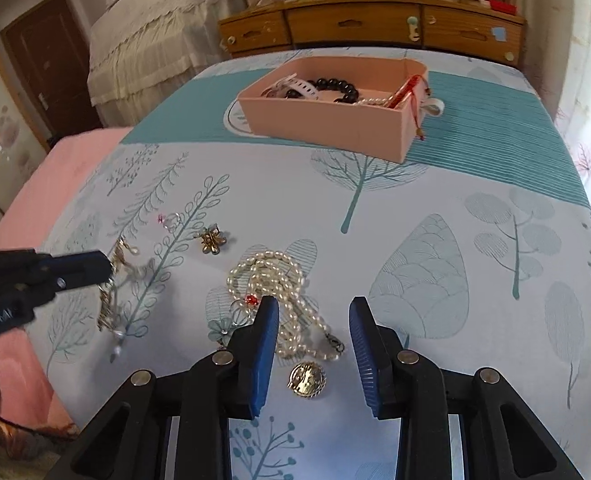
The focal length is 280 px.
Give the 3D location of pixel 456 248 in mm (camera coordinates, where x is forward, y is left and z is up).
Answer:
(154, -101, -6)

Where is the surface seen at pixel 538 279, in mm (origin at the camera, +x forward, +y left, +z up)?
(123, -153, -26)

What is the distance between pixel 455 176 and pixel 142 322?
0.265 metres

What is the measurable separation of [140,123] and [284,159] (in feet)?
1.247

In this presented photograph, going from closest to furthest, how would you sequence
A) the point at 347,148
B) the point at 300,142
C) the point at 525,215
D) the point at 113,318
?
the point at 525,215
the point at 113,318
the point at 347,148
the point at 300,142

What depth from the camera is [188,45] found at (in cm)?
95.8

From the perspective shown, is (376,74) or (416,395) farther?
(376,74)

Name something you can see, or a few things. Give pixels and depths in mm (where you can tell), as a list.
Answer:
- gold round pendant (307, 380): 130 mm
- pearl necklace (272, 284)
- comb (106, 310): 189 mm

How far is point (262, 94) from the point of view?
0.809ft

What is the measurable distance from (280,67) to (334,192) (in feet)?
0.656

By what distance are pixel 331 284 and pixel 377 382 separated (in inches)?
3.67

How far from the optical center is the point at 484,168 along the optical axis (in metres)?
0.185

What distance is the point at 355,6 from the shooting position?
25.85 inches

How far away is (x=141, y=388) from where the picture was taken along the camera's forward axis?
6.3 centimetres

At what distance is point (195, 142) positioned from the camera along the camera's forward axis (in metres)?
0.313

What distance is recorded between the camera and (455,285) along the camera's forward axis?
0.461 ft

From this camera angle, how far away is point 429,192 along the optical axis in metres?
0.185

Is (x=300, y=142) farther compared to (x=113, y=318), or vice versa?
(x=300, y=142)
